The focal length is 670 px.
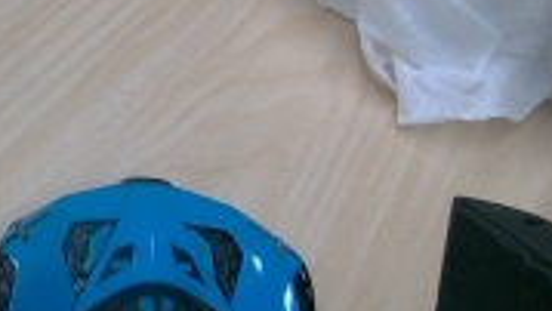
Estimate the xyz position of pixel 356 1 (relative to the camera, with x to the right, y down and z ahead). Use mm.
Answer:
(24, -49, 226)

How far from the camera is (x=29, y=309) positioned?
0.371 feet

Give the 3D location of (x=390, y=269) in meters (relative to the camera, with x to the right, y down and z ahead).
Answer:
(0.028, 0.030, 0.181)

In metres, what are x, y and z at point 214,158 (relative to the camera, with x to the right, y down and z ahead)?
(-0.017, 0.001, 0.184)

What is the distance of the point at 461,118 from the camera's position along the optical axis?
0.215 m

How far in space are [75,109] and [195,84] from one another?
0.121 feet

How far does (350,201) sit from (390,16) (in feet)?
0.195

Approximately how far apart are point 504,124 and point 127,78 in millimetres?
116

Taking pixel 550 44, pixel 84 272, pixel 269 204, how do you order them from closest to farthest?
pixel 84 272 → pixel 269 204 → pixel 550 44

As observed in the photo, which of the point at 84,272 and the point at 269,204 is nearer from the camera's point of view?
the point at 84,272

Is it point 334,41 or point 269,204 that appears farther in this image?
point 334,41

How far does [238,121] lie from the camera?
0.637ft

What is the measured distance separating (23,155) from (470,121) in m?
0.134

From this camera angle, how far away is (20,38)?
18.7 centimetres

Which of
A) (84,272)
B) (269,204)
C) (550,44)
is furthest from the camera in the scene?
(550,44)

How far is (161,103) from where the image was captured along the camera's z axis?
190mm

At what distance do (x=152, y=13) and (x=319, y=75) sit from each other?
0.055m

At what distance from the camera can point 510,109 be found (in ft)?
0.722

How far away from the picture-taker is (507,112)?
0.219 meters

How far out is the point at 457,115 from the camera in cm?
21.4

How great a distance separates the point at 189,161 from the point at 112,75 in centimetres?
3.5

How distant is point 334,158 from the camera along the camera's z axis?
0.645ft

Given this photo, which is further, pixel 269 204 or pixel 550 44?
pixel 550 44
